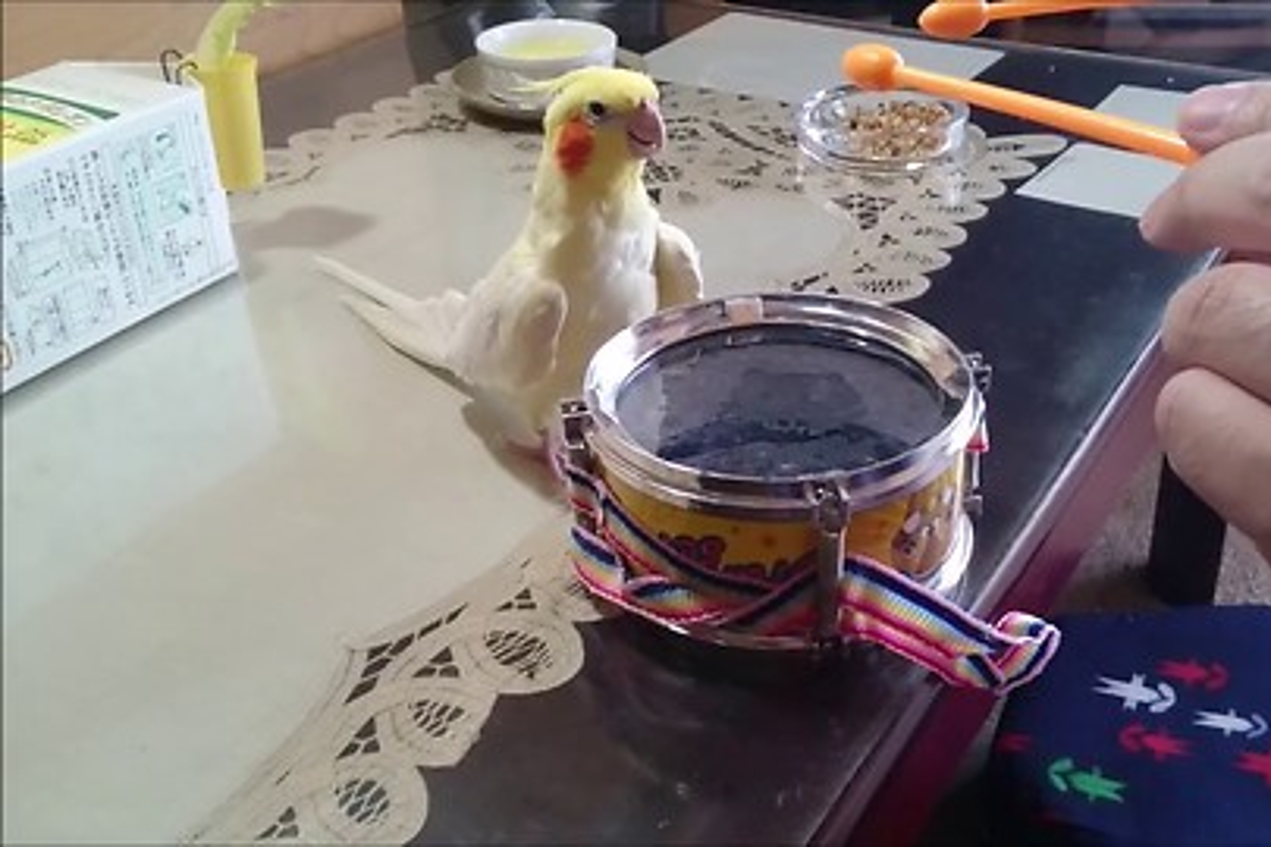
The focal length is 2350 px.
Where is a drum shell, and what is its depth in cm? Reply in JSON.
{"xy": [786, 506], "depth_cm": 87.3}
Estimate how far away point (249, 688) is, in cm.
90.1
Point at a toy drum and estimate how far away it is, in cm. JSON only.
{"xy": [773, 462], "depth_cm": 90.0}
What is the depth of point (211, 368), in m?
1.091
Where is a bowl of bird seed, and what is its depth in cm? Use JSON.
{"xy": [880, 130], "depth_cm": 130.6}
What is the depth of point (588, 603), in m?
0.931
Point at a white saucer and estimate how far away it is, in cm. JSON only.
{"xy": [500, 108], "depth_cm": 134.4}
